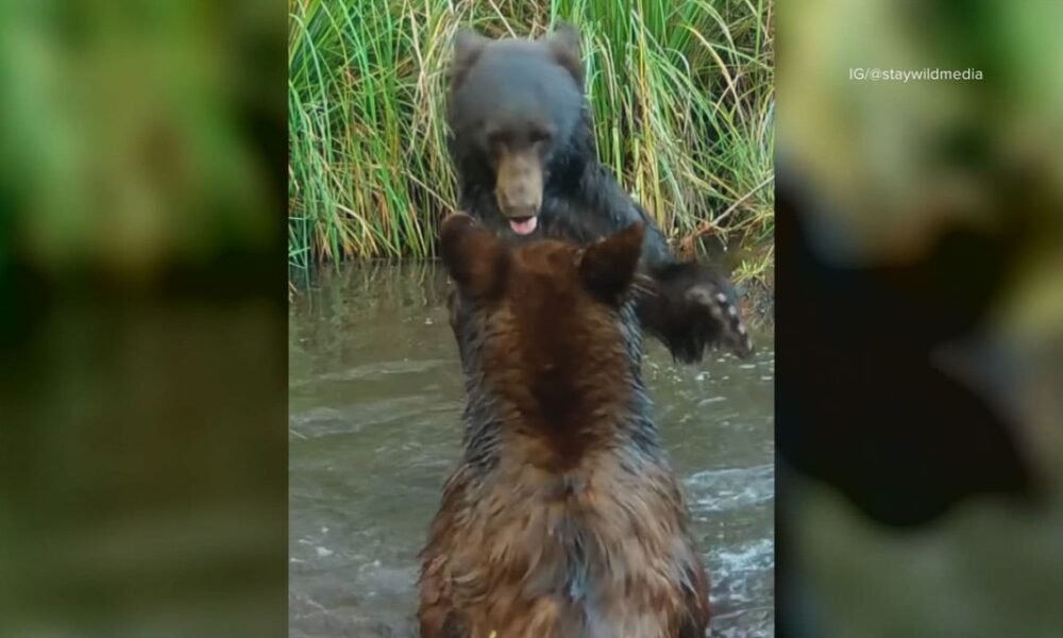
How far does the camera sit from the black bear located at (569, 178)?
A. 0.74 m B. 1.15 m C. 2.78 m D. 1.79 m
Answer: C.
